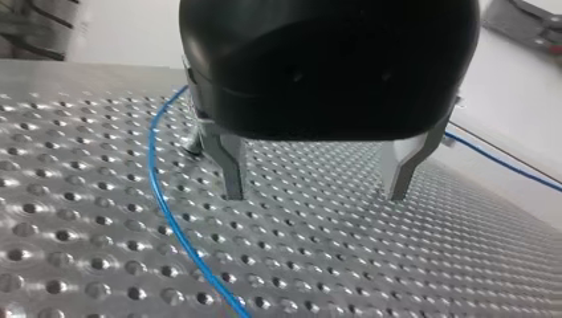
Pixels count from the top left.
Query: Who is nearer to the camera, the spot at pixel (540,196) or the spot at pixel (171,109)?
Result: spot at pixel (171,109)
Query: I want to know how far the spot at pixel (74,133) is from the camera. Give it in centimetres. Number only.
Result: 23.6
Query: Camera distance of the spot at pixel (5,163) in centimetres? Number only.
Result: 18.8
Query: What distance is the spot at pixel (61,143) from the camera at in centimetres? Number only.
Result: 22.1
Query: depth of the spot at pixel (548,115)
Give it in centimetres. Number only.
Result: 119.4
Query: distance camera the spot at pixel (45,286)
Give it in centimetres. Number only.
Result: 14.3
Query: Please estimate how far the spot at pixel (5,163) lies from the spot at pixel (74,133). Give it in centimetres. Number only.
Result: 5.2
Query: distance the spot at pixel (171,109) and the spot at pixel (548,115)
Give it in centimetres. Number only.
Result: 122.7
